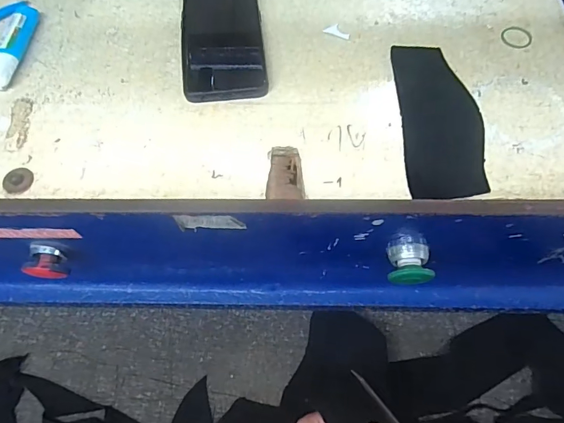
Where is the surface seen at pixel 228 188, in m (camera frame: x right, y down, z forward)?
(-0.043, -0.019, 0.326)

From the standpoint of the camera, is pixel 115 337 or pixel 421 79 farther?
pixel 115 337

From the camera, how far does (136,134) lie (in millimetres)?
346

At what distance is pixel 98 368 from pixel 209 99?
390 millimetres

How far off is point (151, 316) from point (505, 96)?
1.608 feet

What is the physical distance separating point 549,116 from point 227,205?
0.285 metres

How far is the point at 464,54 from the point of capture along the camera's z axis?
0.390 meters

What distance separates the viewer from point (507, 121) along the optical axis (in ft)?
1.170

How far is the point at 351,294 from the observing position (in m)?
0.478

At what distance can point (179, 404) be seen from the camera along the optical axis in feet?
1.699

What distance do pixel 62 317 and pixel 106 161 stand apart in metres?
0.331

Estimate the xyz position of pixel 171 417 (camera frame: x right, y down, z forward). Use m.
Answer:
(-0.139, 0.256, 0.510)

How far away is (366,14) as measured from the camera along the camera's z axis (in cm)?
41.5

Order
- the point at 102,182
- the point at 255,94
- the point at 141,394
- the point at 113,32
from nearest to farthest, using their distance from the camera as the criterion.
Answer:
the point at 102,182 → the point at 255,94 → the point at 113,32 → the point at 141,394

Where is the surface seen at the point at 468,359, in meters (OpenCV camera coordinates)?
(0.242, 0.192, 0.553)

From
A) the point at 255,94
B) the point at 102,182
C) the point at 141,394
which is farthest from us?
the point at 141,394

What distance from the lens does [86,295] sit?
18.36 inches

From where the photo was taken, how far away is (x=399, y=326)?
56.7 cm

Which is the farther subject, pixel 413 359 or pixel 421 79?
pixel 413 359

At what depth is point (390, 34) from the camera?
1.317ft

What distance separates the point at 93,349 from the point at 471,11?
0.599 meters

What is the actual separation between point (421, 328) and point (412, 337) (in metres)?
0.019
